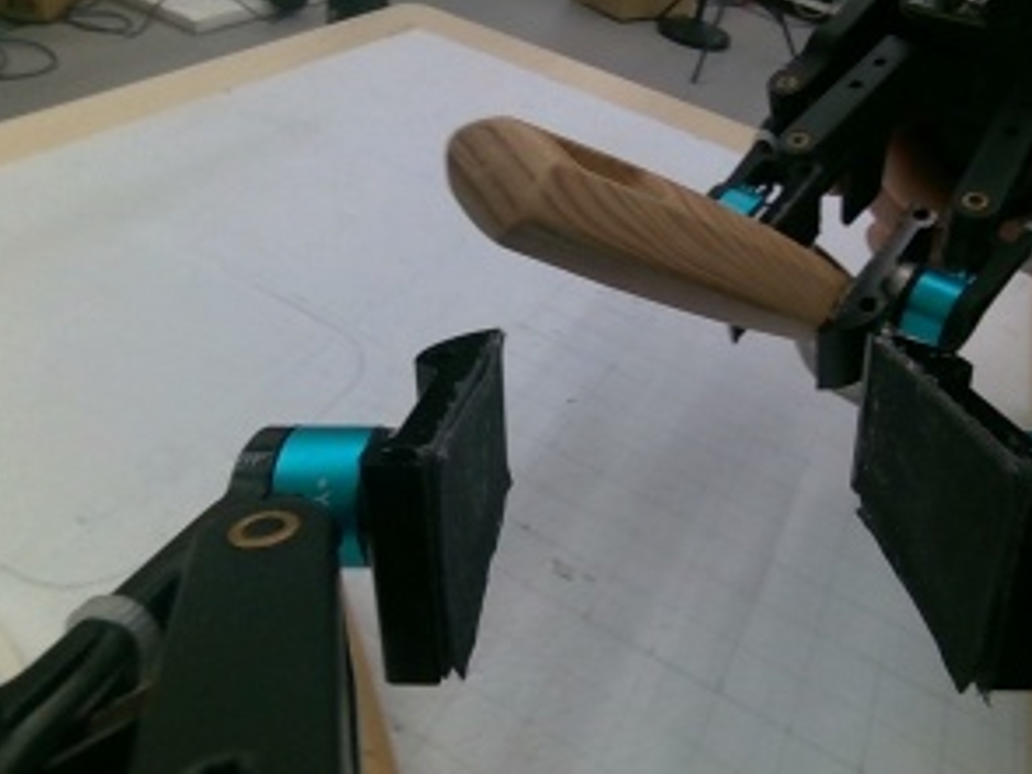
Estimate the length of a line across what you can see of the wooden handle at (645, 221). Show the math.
Real size: about 1.6 cm
Edges: (620, 287), (662, 179)
Size in the image = sqrt((662 - 620)^2 + (287 - 179)^2) = 116 px
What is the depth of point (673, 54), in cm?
268.5
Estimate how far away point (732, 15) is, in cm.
319.2
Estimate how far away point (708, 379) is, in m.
0.36
